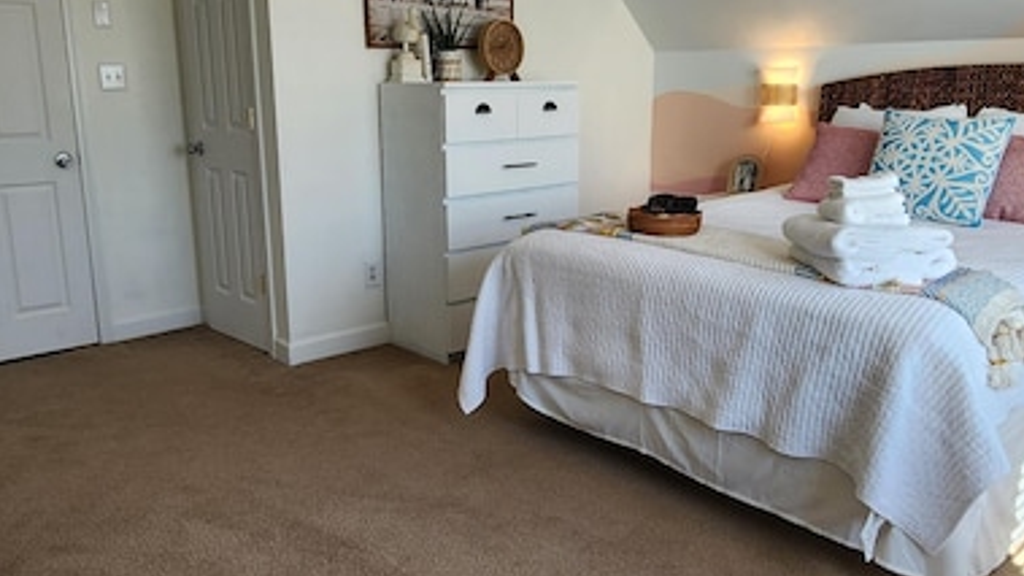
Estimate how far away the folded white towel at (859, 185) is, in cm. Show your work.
Edges: (828, 188), (899, 183)
Physical size ≈ 19.5 cm
Size in pixels = √((899 − 828)² + (188 − 183)²) = 71 px
Focal length ≈ 870 px
Depth = focal length × physical size ÷ size in pixels = 870 × 19.5 ÷ 71 = 238.9 cm
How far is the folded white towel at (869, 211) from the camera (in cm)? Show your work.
Edges: (816, 213), (905, 208)
Physical size ≈ 23.5 cm
Size in pixels = √((905 − 816)² + (213 − 208)²) = 89 px
Depth = focal length × physical size ÷ size in pixels = 870 × 23.5 ÷ 89 = 229.7 cm
